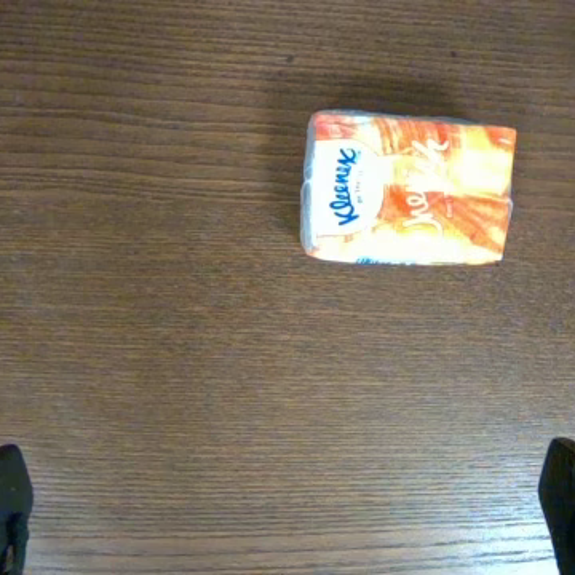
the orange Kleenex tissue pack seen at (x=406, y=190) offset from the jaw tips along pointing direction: 11.4 cm.
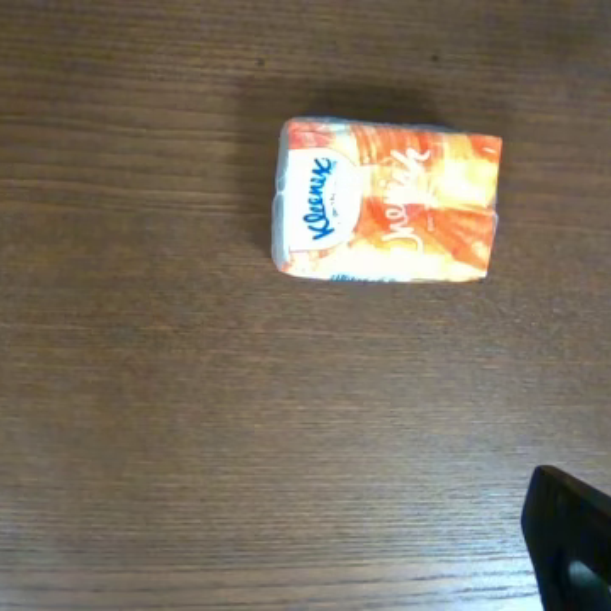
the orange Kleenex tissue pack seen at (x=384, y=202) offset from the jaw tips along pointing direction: 11.5 cm.
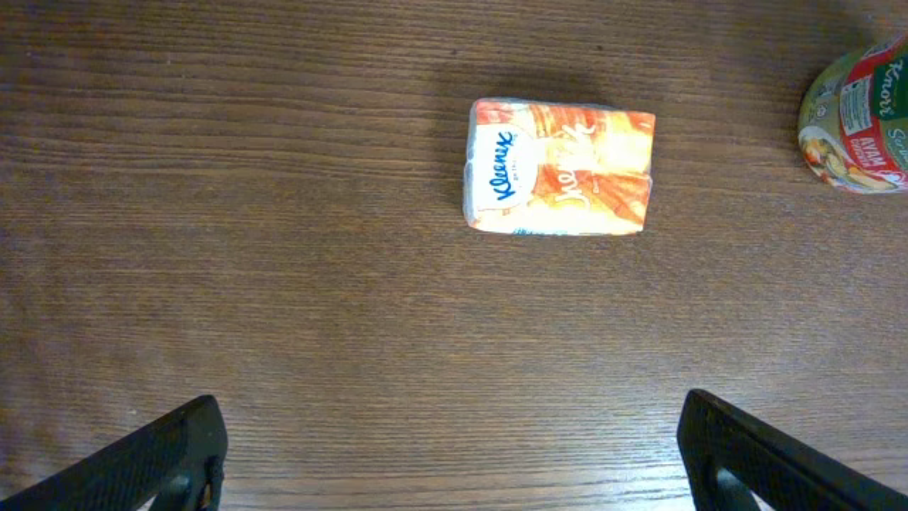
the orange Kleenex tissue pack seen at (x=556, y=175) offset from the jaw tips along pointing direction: 11.3 cm.
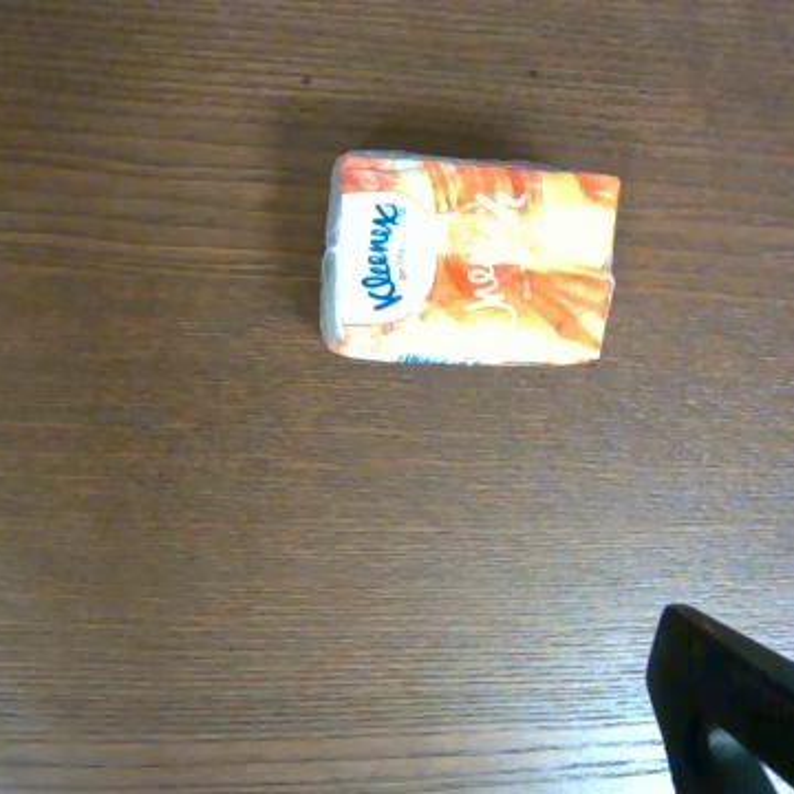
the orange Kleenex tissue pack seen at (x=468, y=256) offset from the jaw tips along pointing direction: 11.4 cm.
